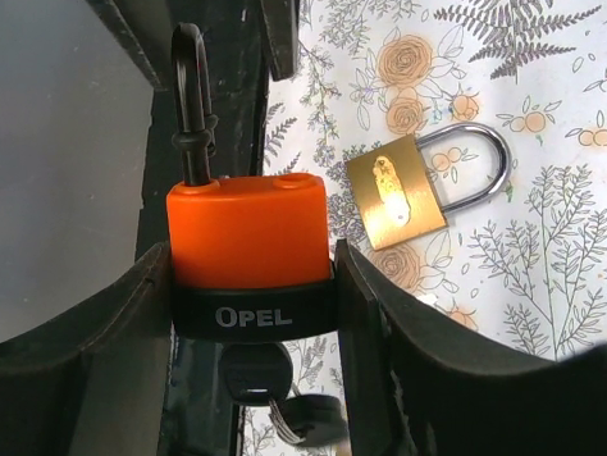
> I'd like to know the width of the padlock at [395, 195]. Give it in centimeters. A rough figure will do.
Approximately 5 centimeters
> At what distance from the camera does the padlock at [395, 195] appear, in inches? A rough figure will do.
Approximately 13 inches
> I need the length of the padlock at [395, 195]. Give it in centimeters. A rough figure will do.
Approximately 10 centimeters
